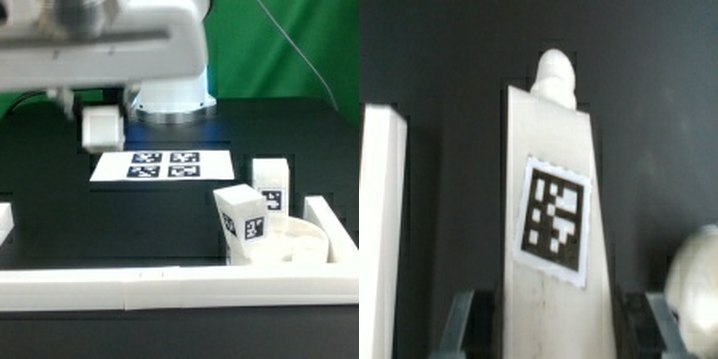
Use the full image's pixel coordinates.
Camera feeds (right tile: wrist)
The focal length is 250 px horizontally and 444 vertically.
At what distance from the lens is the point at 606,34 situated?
255 millimetres

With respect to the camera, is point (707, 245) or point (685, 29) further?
point (685, 29)

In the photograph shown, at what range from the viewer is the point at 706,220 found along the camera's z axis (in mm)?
245

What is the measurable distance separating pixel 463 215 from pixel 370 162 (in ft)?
0.258

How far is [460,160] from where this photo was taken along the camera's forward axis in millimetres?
241

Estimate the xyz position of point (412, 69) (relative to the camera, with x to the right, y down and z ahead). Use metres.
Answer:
(-0.124, -0.058, 0.245)

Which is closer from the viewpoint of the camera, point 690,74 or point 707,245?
point 707,245

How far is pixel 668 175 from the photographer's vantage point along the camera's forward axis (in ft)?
0.812

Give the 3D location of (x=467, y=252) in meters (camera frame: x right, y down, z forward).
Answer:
(-0.069, 0.040, 0.236)

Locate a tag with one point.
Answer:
(555, 212)

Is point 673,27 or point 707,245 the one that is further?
point 673,27

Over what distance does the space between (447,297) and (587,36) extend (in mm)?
194

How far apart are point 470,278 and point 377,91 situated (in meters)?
0.134

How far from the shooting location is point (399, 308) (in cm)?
22.9

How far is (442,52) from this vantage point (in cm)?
24.7

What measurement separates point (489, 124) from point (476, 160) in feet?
0.077

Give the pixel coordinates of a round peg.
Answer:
(555, 72)

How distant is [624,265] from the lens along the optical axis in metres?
0.241

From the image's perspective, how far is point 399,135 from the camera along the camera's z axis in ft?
0.753
